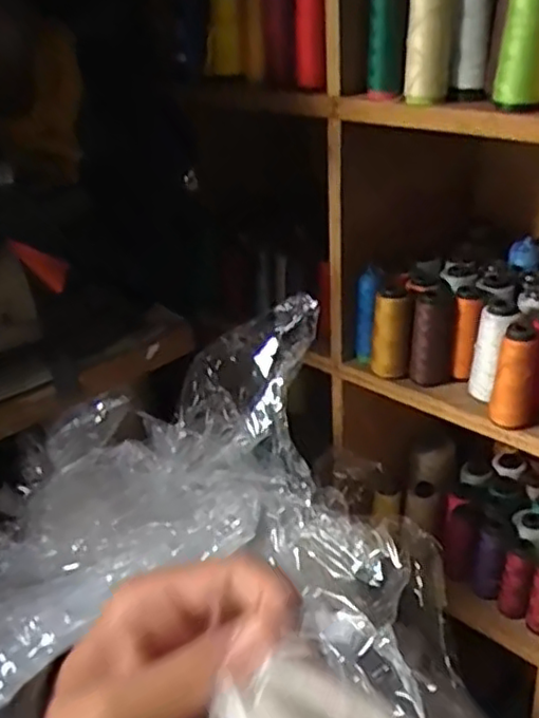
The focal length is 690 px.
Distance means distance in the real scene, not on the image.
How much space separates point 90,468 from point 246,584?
59.4 cm

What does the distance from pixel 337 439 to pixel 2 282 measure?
18.62 inches

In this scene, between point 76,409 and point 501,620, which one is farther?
point 501,620

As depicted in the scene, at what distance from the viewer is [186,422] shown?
0.848 m

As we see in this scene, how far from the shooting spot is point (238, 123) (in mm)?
939

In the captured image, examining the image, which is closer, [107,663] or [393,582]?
[107,663]

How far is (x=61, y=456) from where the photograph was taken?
80.2 centimetres

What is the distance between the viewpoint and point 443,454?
1060mm

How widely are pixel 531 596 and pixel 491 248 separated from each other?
0.501m

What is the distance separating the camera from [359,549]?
802 millimetres

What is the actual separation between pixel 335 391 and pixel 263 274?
8.04 inches

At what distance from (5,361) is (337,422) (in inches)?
16.94

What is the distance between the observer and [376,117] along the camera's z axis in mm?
711

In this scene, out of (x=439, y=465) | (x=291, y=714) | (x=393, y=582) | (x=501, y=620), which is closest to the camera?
(x=291, y=714)

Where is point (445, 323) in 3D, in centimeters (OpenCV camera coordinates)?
(20.5, -4.1, 80.6)

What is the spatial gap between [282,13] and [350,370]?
420mm

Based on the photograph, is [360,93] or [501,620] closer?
[360,93]

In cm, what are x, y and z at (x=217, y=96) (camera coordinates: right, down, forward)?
(-6.4, -32.6, 89.3)

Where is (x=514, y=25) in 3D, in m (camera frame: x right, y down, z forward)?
(0.210, -0.285, 0.608)

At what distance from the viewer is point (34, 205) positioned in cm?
75.1

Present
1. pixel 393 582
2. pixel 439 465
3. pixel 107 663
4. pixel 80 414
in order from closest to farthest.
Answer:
pixel 107 663 → pixel 393 582 → pixel 80 414 → pixel 439 465

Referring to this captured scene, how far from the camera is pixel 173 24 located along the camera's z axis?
873mm

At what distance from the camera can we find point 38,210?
2.501ft
